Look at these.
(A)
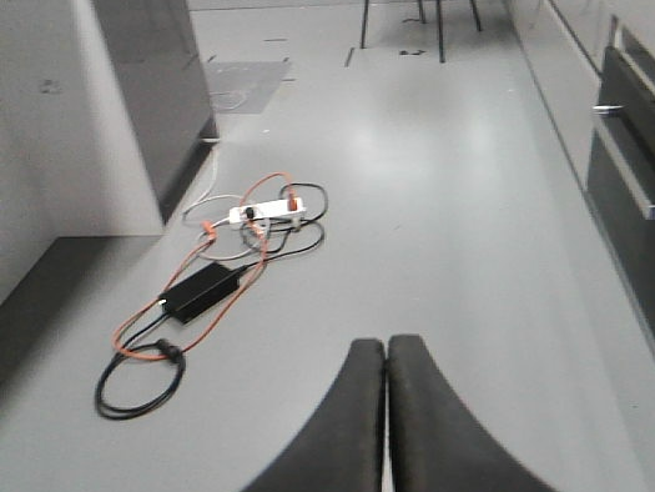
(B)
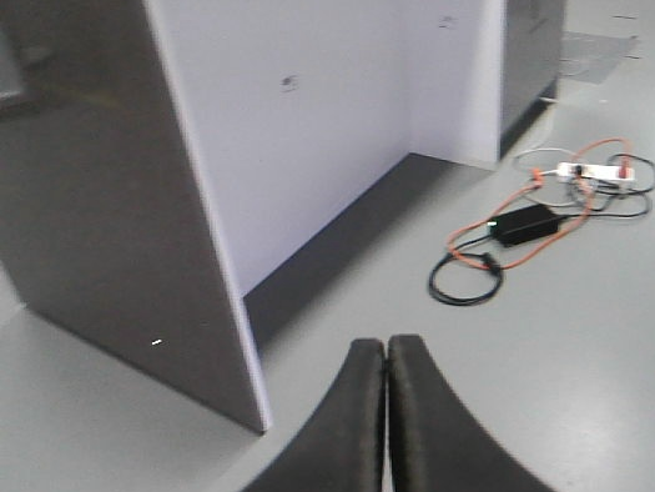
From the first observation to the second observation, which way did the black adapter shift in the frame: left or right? Right.
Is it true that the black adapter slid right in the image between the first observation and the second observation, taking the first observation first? Yes.
